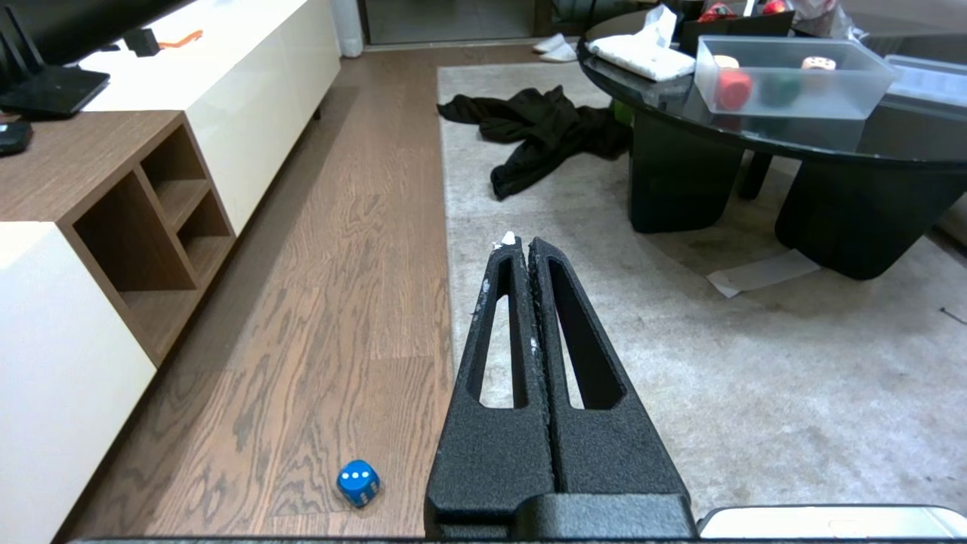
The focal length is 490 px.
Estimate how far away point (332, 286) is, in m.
1.129
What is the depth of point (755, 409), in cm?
85.5
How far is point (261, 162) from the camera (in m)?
1.235
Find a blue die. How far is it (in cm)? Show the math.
Position in the image: (359, 483)
Edge pixels: (343, 467), (374, 498)
Span in pixels = sqrt((374 - 343)**2 + (498 - 467)**2) = 44 px
True span ~ 6.7 cm
Depth = focal length * true span / span in pixels = 490 * 6.7 / 44 = 74.6 cm
